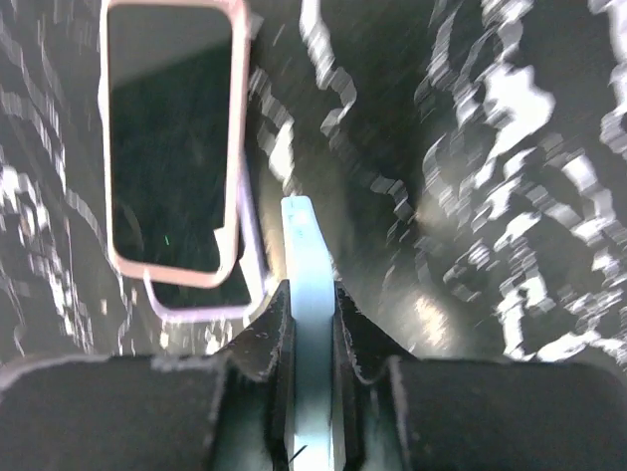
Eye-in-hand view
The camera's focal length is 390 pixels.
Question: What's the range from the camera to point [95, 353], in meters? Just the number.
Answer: 0.285

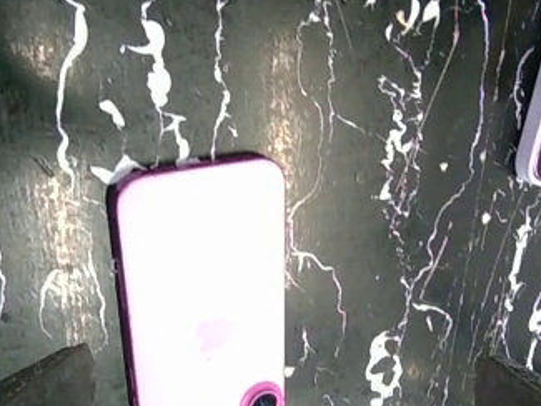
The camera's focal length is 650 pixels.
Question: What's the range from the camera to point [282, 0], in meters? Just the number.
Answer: 0.254

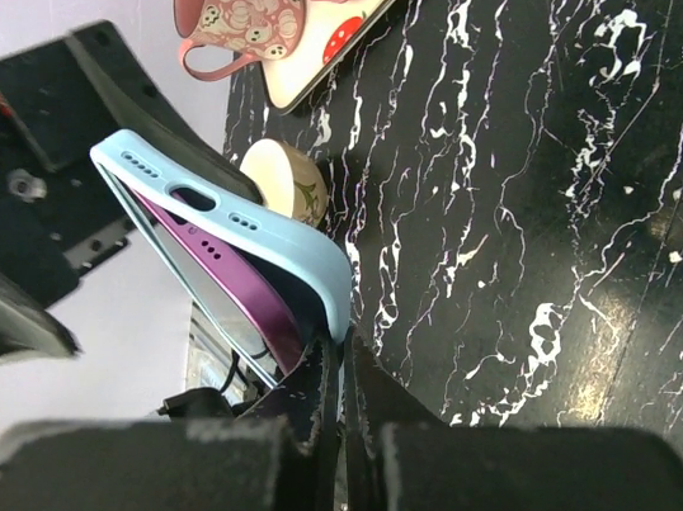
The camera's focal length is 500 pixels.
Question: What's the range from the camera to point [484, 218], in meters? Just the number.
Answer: 0.387

